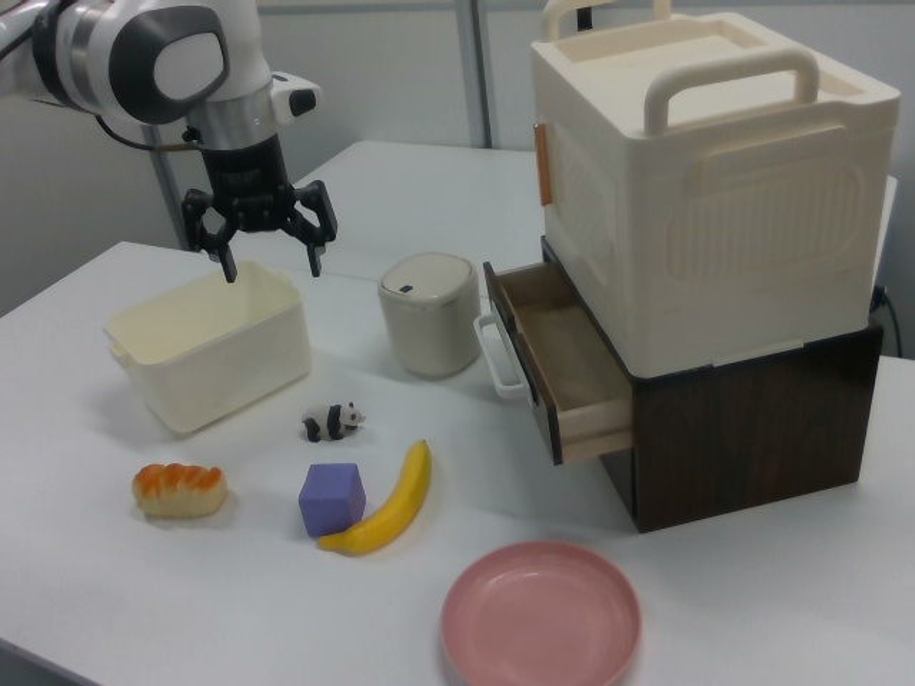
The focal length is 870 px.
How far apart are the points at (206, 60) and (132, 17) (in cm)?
6.4
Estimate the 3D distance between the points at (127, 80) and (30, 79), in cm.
11.0
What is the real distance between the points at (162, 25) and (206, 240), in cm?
27.2
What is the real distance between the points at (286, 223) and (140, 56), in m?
0.25
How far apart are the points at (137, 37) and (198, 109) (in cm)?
11.7
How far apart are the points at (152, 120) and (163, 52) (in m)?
0.06
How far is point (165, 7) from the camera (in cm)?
68.4
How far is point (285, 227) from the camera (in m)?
0.88
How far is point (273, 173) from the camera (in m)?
0.84
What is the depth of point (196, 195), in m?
0.88
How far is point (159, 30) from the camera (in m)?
0.67
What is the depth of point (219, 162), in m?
0.81
